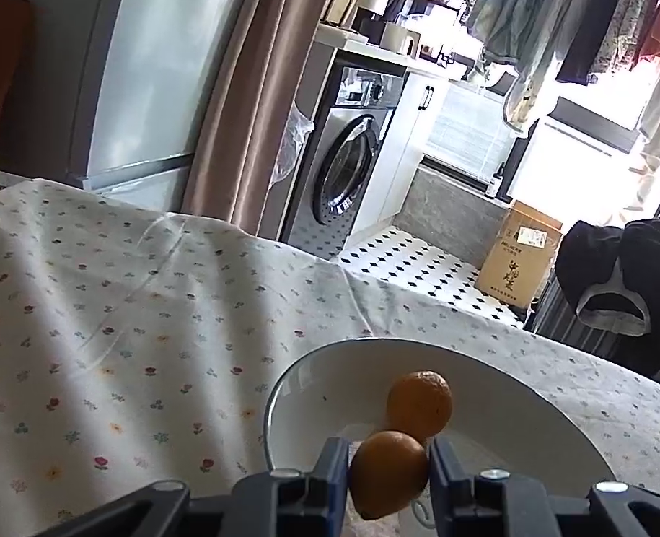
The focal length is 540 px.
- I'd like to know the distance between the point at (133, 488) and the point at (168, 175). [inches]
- 38.5 inches.
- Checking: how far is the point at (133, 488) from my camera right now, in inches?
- 8.3 inches.
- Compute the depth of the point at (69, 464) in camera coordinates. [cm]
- 21.0 centimeters.
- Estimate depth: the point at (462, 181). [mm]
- 2754 millimeters.
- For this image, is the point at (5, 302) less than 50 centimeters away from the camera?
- Yes.
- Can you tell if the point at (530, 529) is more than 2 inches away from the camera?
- Yes.
